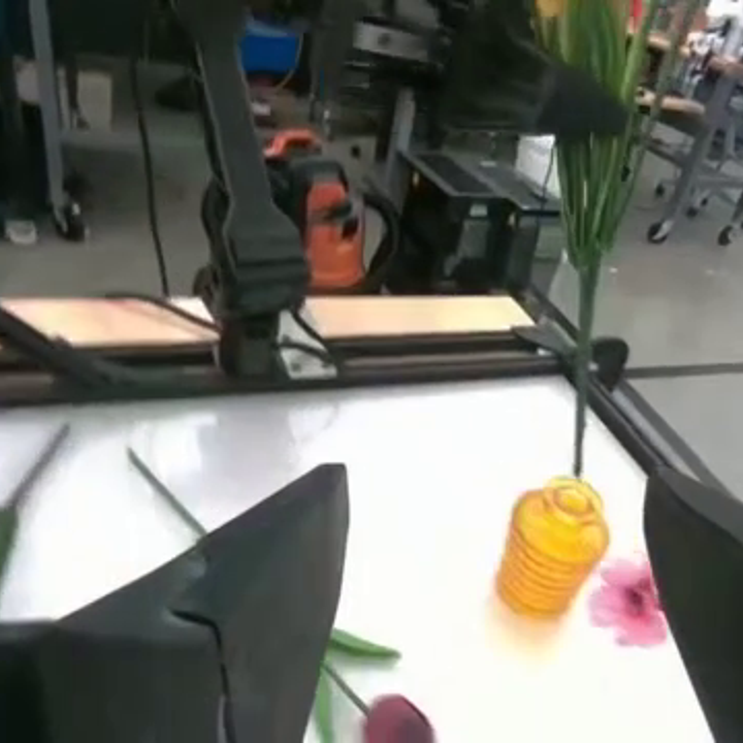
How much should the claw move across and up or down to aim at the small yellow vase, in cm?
right by 6.8 cm and down by 21.8 cm
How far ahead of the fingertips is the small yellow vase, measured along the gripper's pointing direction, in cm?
~29.3 cm
